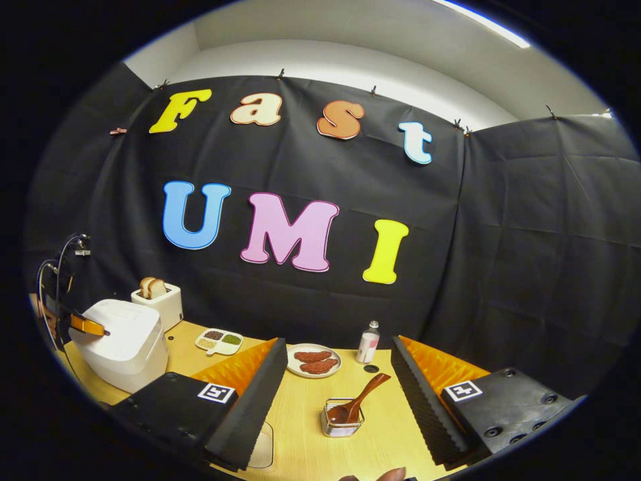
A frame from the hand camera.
Give me the range from the camera to pixel (306,396). I need it in cm.
Answer:
Pixel (306,396) sits about 43.0 cm away.
Give me the depth of pixel (469,298). I need it in cm.
Answer:
I'd estimate 76.4 cm.
Distance between pixel (242,219) and pixel (509,185) please
I need it in cm.
Answer:
~122.9 cm
